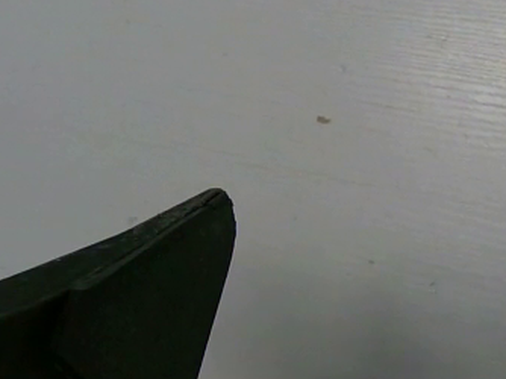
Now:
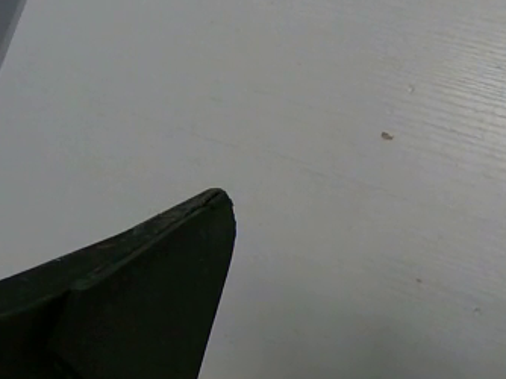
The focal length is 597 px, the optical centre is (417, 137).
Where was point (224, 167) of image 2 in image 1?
[158, 168]
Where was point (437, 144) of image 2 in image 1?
[374, 122]
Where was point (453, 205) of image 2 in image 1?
[398, 182]
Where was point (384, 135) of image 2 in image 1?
[320, 119]
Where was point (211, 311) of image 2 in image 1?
on the gripper
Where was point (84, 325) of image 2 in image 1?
on the gripper
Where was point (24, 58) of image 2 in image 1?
out of view
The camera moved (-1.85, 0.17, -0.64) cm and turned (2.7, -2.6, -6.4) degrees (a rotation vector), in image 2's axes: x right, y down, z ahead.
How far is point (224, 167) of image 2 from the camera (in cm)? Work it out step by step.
Match in image 1: (158, 168)
Lens distortion: small
With the camera's turn undone = (158, 168) rotated by (-2.7, 2.6, 6.4) degrees = (186, 168)
Shift in x = 186 - 224 = -38 px
Pixels from centre = 186 - 417 = -231 px
Depth = (focal length × move right - pixels from centre × move ahead) / shift = (597 × (-1.85) - (-231) × (-0.64)) / (-38) = (-1104.45 - 147.84) / (-38) = -1252.29 / (-38) = 33.0 cm
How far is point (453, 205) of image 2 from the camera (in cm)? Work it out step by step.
Match in image 1: (398, 182)
Lens distortion: small
With the camera's turn undone = (398, 182) rotated by (-2.7, 2.6, 6.4) degrees = (419, 209)
Shift in x = 419 - 453 = -34 px
Pixels from centre = 419 - 417 = 2 px
Depth = (focal length × move right - pixels from centre × move ahead) / shift = (597 × (-1.85) - 2 × (-0.64)) / (-34) = (-1104.45 - (-1.28)) / (-34) = -1103.17 / (-34) = 32.4 cm
